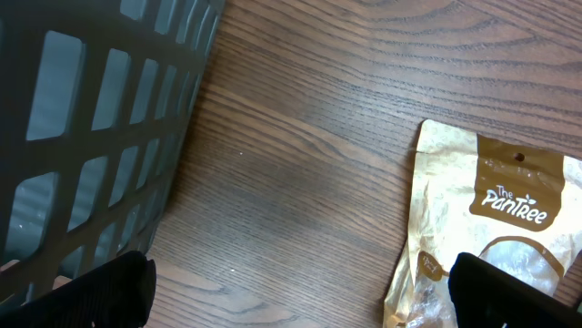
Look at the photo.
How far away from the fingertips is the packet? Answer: Looks like 20.6 cm.
